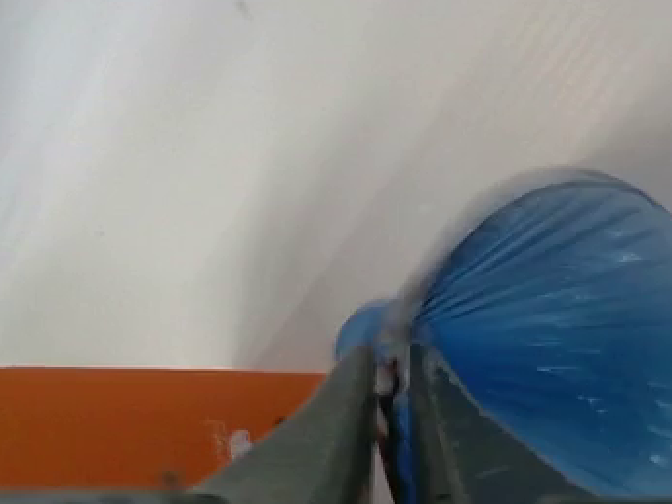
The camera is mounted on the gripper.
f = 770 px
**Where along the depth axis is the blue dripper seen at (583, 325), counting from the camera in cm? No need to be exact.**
16 cm

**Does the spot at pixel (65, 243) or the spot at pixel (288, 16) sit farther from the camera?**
the spot at pixel (65, 243)

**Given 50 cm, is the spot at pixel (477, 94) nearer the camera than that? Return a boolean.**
true

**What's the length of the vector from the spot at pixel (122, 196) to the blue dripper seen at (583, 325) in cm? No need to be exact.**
23 cm

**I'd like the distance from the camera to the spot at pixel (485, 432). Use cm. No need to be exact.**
9 cm

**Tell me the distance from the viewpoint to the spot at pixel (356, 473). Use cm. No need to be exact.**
9 cm

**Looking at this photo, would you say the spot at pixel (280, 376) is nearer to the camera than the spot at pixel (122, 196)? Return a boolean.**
true

